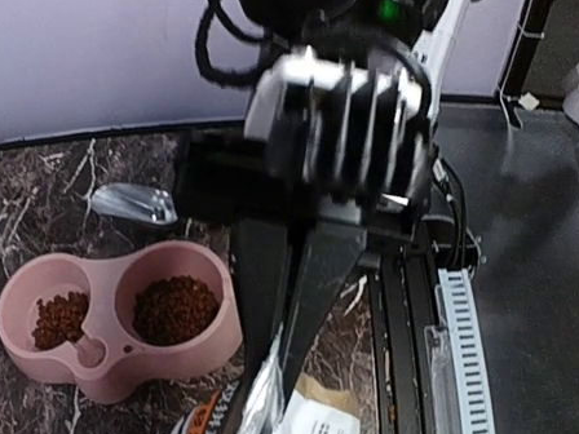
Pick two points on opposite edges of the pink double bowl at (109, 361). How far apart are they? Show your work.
Physical span ≈ 15.6 cm
Opposite edges: (112, 259), (126, 397)
Apparent span = √((126 - 112)² + (397 - 259)²) = 139 px
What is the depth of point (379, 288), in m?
0.507
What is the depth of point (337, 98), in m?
0.084
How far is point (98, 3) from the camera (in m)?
0.564
